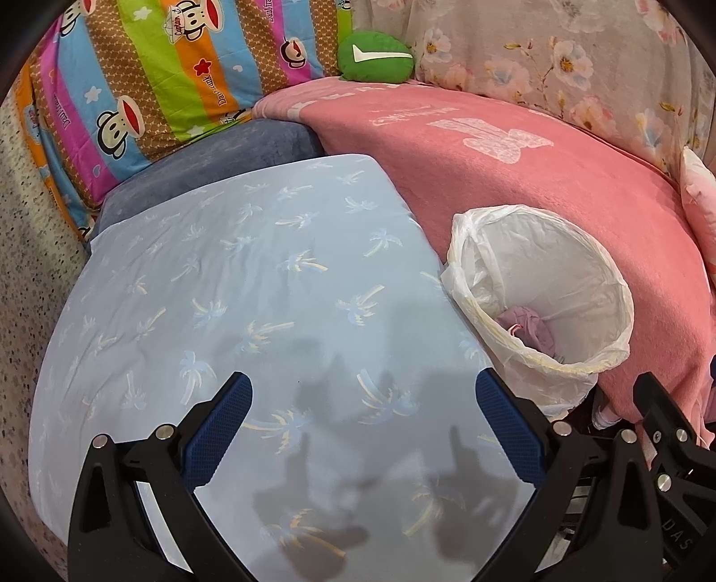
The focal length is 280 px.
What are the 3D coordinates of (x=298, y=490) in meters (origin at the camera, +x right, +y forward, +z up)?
(-0.046, 0.151, -0.138)

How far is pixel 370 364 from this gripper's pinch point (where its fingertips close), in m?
0.086

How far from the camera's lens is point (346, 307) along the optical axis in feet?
0.825

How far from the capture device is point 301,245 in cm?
31.5

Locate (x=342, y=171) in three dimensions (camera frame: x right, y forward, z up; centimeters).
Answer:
(-3.8, 44.1, 20.8)

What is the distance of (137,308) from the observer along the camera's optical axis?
0.871 ft

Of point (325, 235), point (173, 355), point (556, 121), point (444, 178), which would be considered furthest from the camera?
point (556, 121)

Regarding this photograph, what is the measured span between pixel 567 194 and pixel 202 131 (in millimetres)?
1140

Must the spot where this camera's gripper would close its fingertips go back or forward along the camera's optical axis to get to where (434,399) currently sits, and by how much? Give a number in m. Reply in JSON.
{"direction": "forward", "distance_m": 0.060}

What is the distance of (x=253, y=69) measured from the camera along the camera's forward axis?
72.8 centimetres

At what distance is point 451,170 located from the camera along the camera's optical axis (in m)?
0.416

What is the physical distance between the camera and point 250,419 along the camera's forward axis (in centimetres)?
18.5

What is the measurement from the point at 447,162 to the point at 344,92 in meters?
0.635

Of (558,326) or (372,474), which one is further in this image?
(558,326)

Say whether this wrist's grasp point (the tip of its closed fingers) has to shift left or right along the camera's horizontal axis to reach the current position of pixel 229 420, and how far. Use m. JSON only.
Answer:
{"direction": "left", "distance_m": 0.046}

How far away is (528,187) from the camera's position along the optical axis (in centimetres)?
33.1

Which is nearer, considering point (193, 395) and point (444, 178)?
point (193, 395)

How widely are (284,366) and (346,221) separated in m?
0.201

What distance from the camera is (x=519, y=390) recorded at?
212 mm

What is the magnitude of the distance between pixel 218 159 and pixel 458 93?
2.786 ft

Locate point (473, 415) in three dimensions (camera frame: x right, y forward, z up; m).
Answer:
(0.082, 0.179, -0.092)

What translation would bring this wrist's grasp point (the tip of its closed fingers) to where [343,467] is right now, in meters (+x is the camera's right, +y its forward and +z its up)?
(-0.014, 0.032, -0.087)

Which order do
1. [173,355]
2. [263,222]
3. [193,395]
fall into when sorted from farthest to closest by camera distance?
[263,222] > [173,355] > [193,395]

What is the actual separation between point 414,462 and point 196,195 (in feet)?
1.825

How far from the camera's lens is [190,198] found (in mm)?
442

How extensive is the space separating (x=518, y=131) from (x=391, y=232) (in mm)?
480

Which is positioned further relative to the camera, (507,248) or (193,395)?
(507,248)
